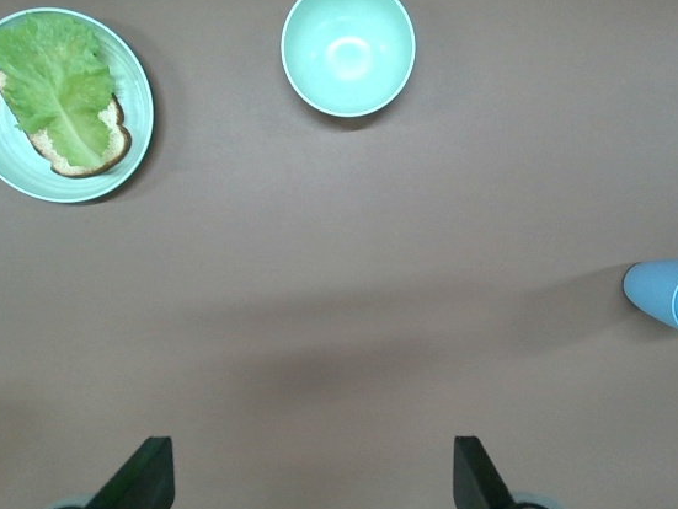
Report the depth value at the spot at x=11, y=95. A rough figure will do. Tell me briefly.
=> Roughly 506 millimeters from the viewpoint.
Can you tell how far the spot at x=674, y=139 is from the camera? A rough figure will do. Tell me briefly.
=> It's about 547 millimeters away.
depth of the spot at x=14, y=450
A rough figure will do. Tell me briefly.
=> Roughly 577 millimeters from the viewpoint.
Next, the distance between the spot at x=11, y=496 and the spot at x=14, y=450. A rough figure will do. Tell me briefly.
=> About 61 millimeters apart.
How far apart, point to point, are the spot at x=11, y=95 and the spot at x=674, y=139? A rough figure will do. Tell me briefly.
=> I'd say 735 millimeters.
Say the depth of the spot at x=227, y=169. A rough figure will do. Tell me briefly.
=> Roughly 541 millimeters from the viewpoint.
